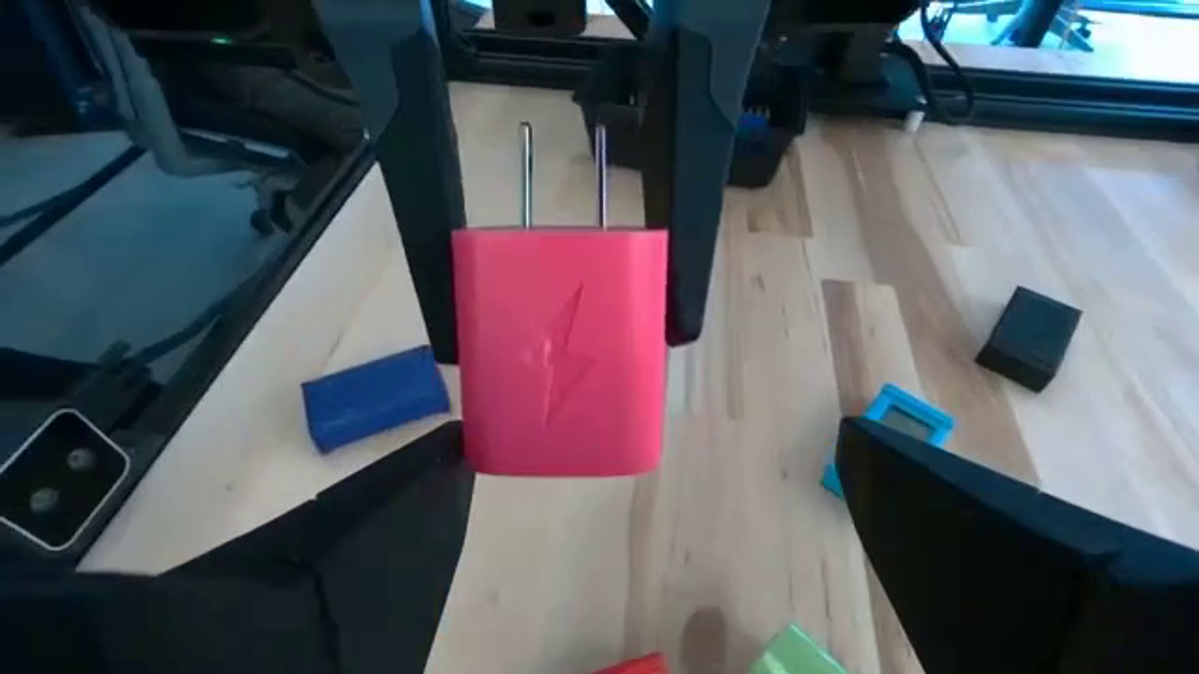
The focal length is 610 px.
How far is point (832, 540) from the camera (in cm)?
25.9
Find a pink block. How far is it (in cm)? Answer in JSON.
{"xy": [559, 289], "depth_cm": 9.1}
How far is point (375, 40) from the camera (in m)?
0.094
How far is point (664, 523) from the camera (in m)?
0.263
